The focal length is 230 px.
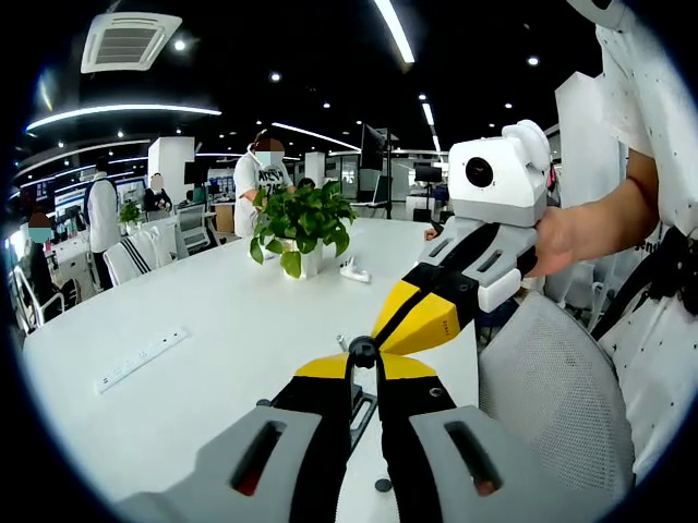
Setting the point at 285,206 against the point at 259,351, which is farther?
the point at 285,206

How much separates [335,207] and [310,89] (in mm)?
3823

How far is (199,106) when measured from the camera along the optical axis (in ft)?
9.411

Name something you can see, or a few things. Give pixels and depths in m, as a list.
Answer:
- dark stopper (362, 350): 0.118 m

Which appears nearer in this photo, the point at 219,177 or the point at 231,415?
the point at 231,415

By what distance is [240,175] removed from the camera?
1393 mm

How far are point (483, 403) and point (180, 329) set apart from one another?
25.20 inches

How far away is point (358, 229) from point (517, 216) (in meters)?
1.353

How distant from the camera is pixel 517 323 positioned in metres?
0.311

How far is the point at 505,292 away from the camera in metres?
0.119

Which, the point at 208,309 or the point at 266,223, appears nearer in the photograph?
the point at 208,309

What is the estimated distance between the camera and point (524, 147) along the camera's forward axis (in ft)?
0.392

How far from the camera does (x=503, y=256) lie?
0.129 m

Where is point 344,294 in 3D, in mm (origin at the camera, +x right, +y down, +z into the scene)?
(-46, 106, 621)

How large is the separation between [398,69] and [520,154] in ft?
11.781

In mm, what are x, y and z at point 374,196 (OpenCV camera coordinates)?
(108, -474, 1808)

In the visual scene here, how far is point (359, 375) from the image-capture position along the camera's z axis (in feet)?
1.134

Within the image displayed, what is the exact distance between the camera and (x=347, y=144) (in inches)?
213.04
